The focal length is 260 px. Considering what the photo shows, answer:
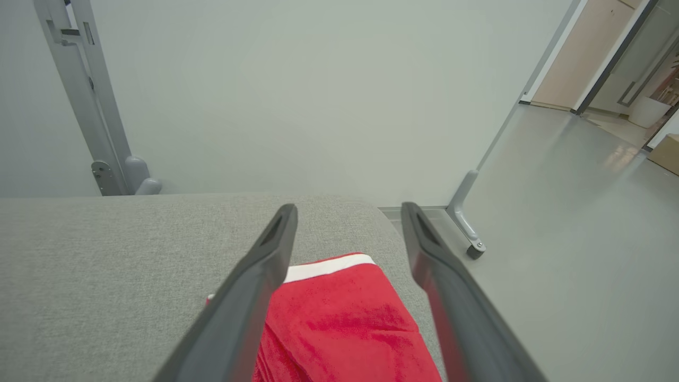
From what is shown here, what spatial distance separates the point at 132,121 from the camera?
486 millimetres

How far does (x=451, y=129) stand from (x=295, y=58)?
0.426 m

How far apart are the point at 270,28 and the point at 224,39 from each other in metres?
0.083

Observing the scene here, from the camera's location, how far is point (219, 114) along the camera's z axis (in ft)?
1.711

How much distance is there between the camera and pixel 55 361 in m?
0.166

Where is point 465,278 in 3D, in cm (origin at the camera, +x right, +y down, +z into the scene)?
(3.5, 2.5, 7.3)

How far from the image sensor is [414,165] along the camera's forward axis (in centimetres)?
72.3

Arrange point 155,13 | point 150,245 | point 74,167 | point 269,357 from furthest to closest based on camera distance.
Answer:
point 74,167
point 155,13
point 150,245
point 269,357

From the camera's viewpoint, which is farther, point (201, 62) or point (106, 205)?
point (201, 62)

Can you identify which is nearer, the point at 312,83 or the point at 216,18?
the point at 216,18

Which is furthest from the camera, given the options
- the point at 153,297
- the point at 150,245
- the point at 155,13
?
the point at 155,13

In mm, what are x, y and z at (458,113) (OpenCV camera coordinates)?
(300, -191, 651)

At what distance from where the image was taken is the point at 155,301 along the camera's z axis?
21.5 centimetres

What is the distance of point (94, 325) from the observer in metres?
0.189

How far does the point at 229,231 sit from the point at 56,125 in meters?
0.445

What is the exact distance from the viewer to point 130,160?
1.721 ft

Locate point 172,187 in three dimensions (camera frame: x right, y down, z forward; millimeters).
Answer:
(-376, -7, 587)

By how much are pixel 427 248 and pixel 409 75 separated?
0.573 meters

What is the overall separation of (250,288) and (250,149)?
551 millimetres

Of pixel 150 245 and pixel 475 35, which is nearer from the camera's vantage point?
pixel 150 245

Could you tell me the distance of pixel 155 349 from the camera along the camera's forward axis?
18.9cm

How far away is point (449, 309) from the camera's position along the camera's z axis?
0.221 ft

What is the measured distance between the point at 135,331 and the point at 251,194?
0.624 feet
